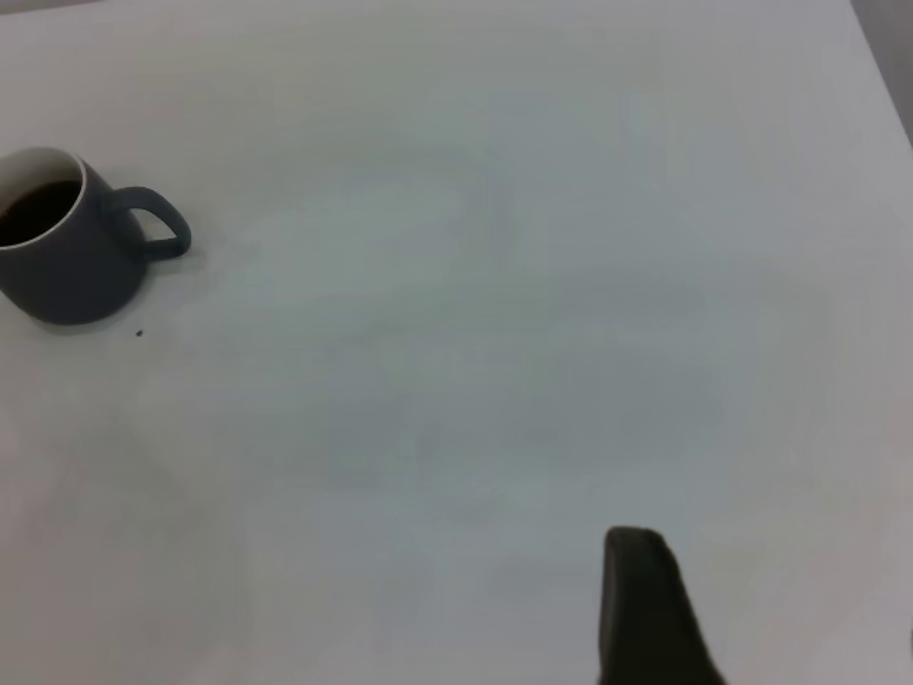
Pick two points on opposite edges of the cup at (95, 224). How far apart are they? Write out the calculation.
Real size ~ 9.6 cm
Edges: (95, 171), (95, 320)
Size in the image = 320 - 171 = 149 px
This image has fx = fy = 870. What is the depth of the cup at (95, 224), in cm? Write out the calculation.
Distance = focal length * real size / size in the image = 870 * 9.6 / 149 = 56.1 cm
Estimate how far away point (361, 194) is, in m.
0.597
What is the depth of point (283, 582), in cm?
47.2
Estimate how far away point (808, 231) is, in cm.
55.9
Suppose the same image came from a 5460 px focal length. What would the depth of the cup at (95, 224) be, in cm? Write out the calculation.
Distance = focal length * real size / size in the image = 5460 * 9.6 / 149 = 351.8 cm
